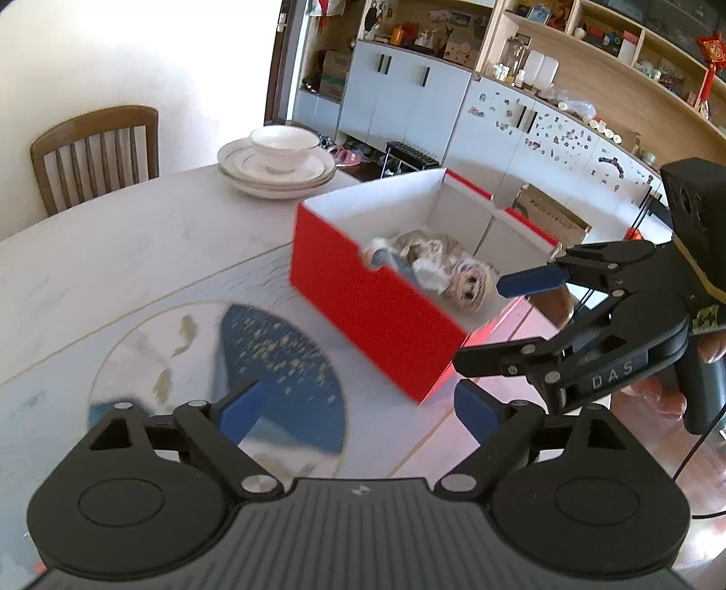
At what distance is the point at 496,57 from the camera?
1560 millimetres

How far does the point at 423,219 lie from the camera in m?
0.531

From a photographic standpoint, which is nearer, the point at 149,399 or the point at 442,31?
the point at 149,399

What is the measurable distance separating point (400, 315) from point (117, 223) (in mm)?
430

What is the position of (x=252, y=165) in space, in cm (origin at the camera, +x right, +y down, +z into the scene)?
(-17.9, -22.8, 51.3)

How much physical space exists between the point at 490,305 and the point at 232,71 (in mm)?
1203

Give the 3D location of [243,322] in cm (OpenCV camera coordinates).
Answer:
(-12.1, 2.1, 33.9)

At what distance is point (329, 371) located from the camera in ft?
1.060

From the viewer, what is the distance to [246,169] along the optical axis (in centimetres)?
49.7

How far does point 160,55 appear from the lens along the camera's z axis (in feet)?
2.419

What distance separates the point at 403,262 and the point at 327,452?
0.226 meters

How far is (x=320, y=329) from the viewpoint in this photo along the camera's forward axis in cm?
35.6

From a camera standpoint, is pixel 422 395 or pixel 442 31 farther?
pixel 442 31

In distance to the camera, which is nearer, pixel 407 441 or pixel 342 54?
pixel 407 441

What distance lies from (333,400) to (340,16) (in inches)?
121.80

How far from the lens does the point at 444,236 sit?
1.471 ft

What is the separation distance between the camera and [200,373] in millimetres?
287

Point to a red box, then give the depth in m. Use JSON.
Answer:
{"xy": [377, 318], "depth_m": 0.306}
